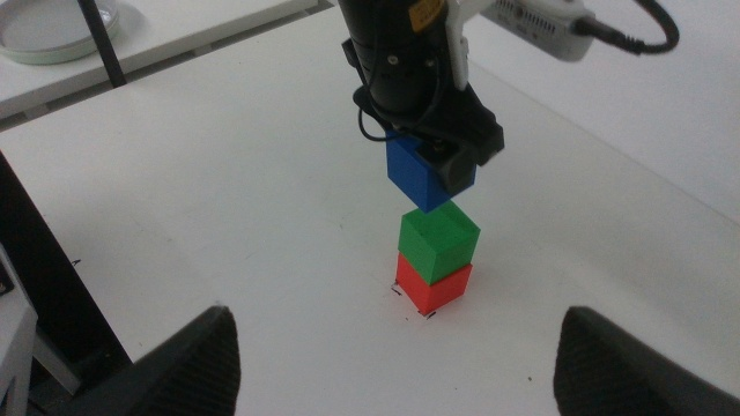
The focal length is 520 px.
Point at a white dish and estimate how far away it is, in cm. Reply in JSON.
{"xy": [44, 32], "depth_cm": 77.7}
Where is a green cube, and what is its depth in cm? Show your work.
Location: (437, 240)
Edge pixels: (408, 262), (464, 215)
Size in the image = √((464 - 408)² + (262 - 215)²) = 73 px
Physical size ≈ 6.7 cm
Depth = focal length · physical size / size in the image = 520 · 6.7 / 73 = 47.7 cm
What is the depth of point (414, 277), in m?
0.491
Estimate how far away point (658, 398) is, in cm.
8.1
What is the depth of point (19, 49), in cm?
74.7
